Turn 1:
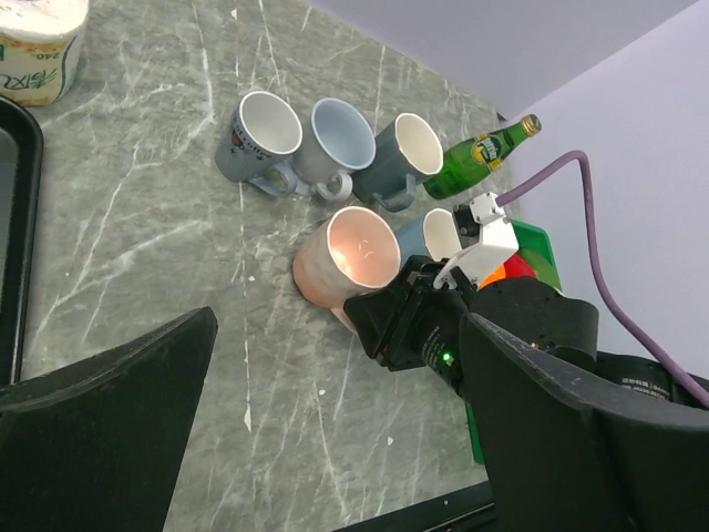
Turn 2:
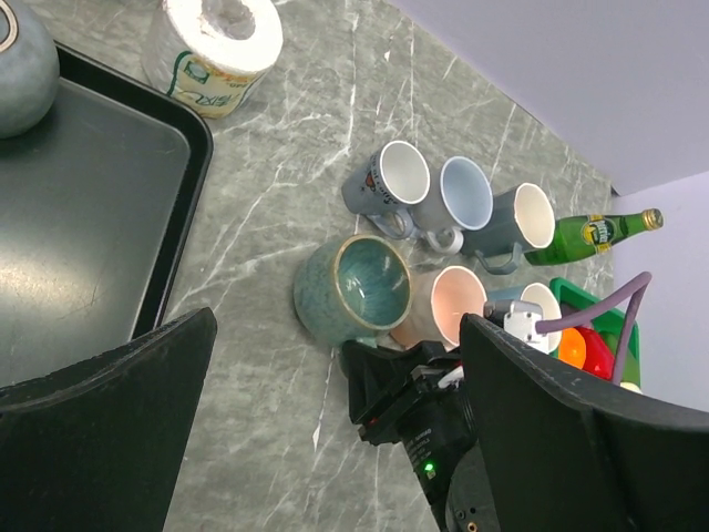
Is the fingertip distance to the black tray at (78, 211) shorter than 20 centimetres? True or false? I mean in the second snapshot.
false
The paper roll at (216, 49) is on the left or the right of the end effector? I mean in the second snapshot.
Left, I think.
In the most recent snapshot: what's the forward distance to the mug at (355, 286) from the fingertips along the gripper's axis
I'd say 20.1 centimetres.
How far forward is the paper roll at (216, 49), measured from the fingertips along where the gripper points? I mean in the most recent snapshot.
That'd be 27.4 centimetres.
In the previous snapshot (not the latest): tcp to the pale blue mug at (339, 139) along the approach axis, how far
That'd be 35.9 centimetres.
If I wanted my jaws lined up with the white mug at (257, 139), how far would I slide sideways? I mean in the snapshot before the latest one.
It's 9.5 centimetres to the left.
